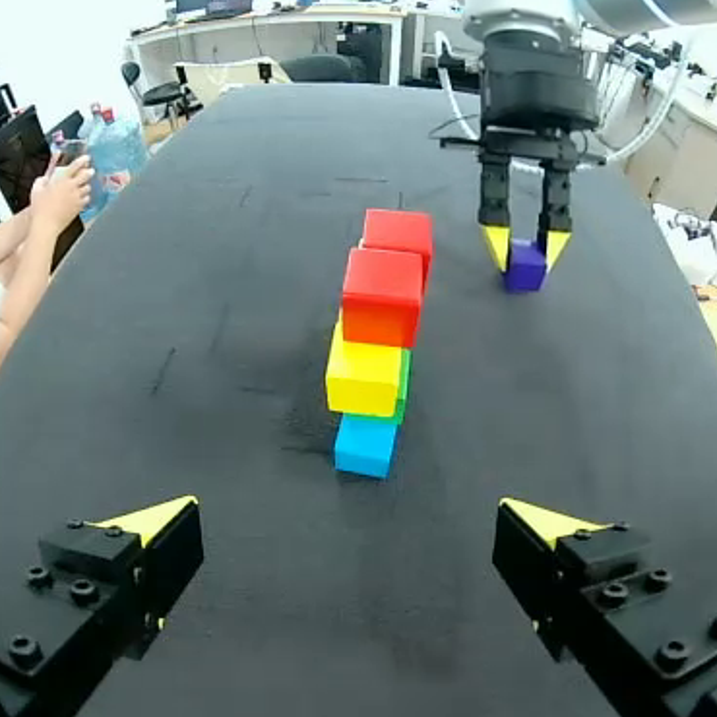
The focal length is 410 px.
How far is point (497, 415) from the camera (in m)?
0.25
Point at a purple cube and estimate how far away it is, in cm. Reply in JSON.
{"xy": [528, 264], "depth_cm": 28.9}
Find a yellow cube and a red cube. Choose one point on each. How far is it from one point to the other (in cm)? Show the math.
Yellow cube: at (363, 371), depth ≈ 17.0 cm
Red cube: at (380, 299), depth ≈ 15.7 cm
Gap in the image plane ≈ 2.9 cm
Depth gap = 17.0 − 15.7 = 1.3 cm
Straight-line distance = √(gap in the image plane² + depth gap²) = √(2.9² + 1.3²) = 3.2 cm
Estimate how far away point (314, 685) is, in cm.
16.1
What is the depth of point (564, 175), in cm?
26.6
